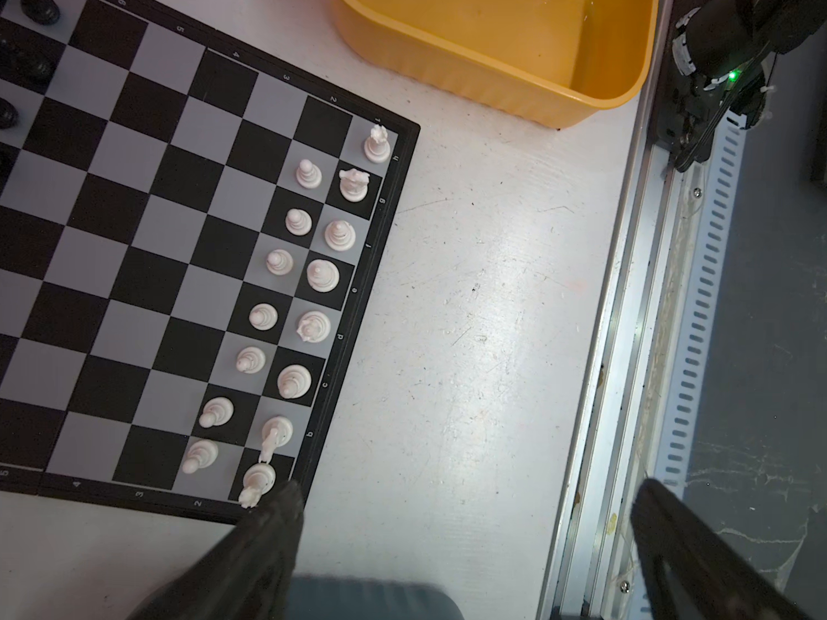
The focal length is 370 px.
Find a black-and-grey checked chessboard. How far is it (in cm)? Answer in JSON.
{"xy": [92, 331], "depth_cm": 21.8}
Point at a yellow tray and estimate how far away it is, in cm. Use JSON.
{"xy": [534, 41], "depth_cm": 32.2}
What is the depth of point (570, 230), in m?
0.332
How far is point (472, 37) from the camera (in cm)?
30.5
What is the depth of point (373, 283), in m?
0.266
